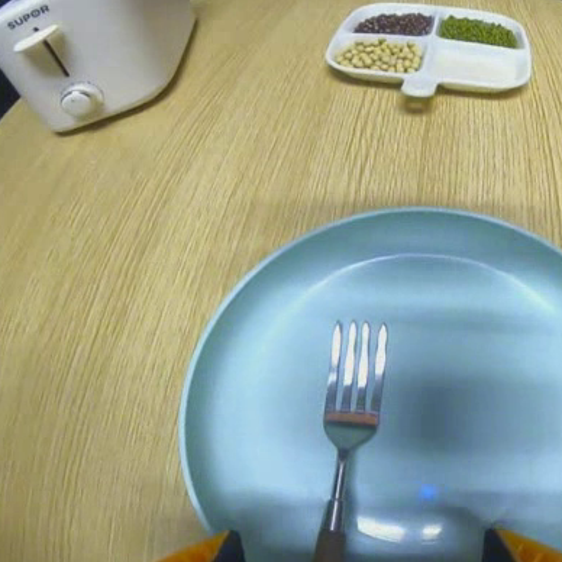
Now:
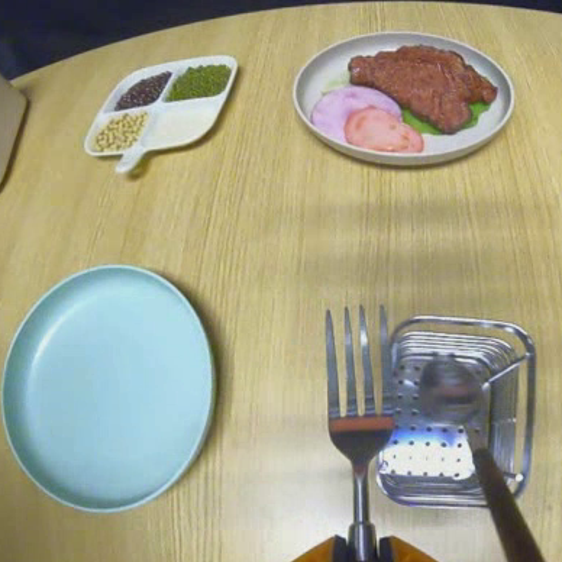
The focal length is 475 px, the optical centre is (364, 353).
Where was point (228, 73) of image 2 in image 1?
[511, 32]
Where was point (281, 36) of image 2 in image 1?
[543, 18]
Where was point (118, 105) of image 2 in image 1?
[360, 29]
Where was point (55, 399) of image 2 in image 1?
[296, 426]
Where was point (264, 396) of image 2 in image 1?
out of view
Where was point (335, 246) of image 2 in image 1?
out of view
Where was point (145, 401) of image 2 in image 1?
[503, 446]
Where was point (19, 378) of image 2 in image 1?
[216, 379]
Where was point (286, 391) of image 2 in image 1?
out of view
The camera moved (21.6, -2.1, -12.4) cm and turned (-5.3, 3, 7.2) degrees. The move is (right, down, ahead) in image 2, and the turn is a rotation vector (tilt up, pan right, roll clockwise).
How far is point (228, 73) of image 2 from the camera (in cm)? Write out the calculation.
Match in image 1: (511, 32)
Lens distortion: too large to triangulate
Estimated depth ≈ 40.4 cm
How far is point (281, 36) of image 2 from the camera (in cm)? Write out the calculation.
Match in image 1: (543, 18)
Lens distortion: too large to triangulate
Estimated depth ≈ 43.8 cm
